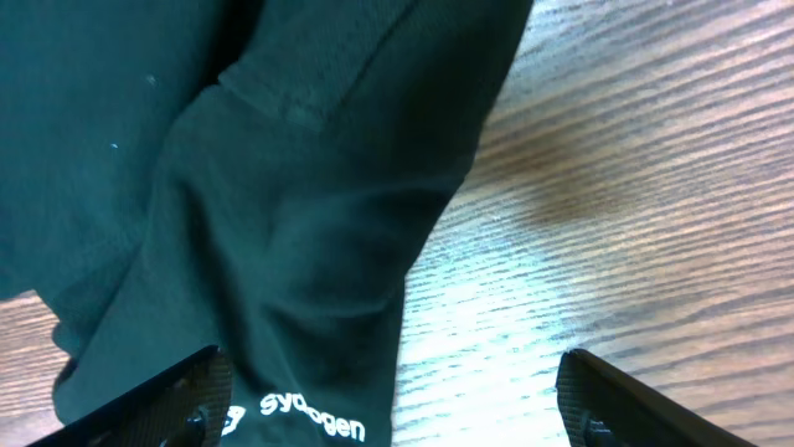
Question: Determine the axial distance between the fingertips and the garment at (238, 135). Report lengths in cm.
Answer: About 5.6cm, forward only.

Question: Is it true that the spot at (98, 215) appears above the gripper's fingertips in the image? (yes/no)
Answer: Yes.

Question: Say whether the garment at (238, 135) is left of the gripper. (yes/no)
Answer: Yes

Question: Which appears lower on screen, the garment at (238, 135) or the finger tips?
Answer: In the shot, the finger tips appear lower than the garment at (238, 135).

